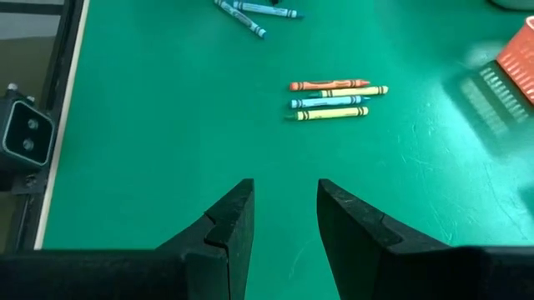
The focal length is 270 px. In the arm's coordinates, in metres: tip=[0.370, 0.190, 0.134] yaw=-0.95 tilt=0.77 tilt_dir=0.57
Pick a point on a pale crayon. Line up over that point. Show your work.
Pale crayon: at (299, 103)
Spot straight below the gripper: (270, 232)
Offset right in the picture ≈ 0.031 m
Offset up in the picture ≈ 0.127 m
Picture right, in the arm's axes = (cos(yaw), sin(yaw)) = (cos(-0.95), sin(-0.95)) = (0.582, -0.813)
Picture up, in the arm's axes = (-sin(yaw), cos(yaw)) = (0.813, 0.582)
Move = offset right × picture right + offset up × picture up = 0.031 × (0.582, -0.813) + 0.127 × (0.813, 0.582) = (0.121, 0.049) m
Goal = tip + move = (0.370, 0.190) + (0.121, 0.049) = (0.491, 0.239) m
Distance to move = √(0.121² + 0.049²) = 0.131 m
Lined up to begin with (within 0.02 m)? 0.131 ≥ 0.02, so no
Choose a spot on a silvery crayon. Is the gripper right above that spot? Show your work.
Silvery crayon: at (259, 30)
Spot straight below the gripper: (270, 232)
Offset right in the picture ≈ -0.012 m
Offset up in the picture ≈ 0.222 m
Picture right, in the arm's axes = (cos(yaw), sin(yaw)) = (cos(-0.95), sin(-0.95)) = (0.582, -0.813)
Picture up, in the arm's axes = (-sin(yaw), cos(yaw)) = (0.813, 0.582)
Move = offset right × picture right + offset up × picture up = -0.012 × (0.582, -0.813) + 0.222 × (0.813, 0.582) = (0.174, 0.139) m
Goal = tip + move = (0.370, 0.190) + (0.174, 0.139) = (0.544, 0.329) m
Distance to move = √(0.174² + 0.139²) = 0.223 m
Lined up (within 0.02 m)? 0.223 ≥ 0.02, so no
